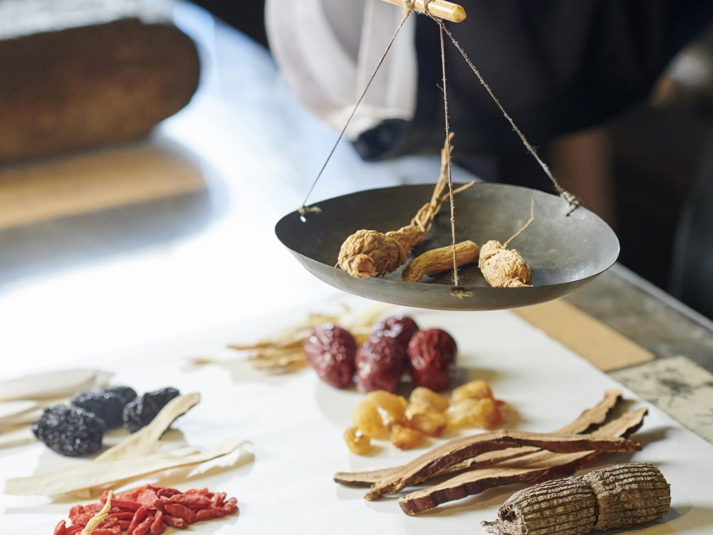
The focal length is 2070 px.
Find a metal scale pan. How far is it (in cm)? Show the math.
Position in the image: (478, 221)
Edges: (275, 232), (616, 249)
Apparent size = √((616 − 275)² + (249 − 232)²) = 341 px
Physical size ≈ 11.5 cm
Distance = focal length × physical size / apparent size = 2070 × 11.5 / 341 = 69.8 cm
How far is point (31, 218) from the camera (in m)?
0.959
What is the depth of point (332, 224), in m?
0.702
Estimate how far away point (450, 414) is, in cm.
74.7
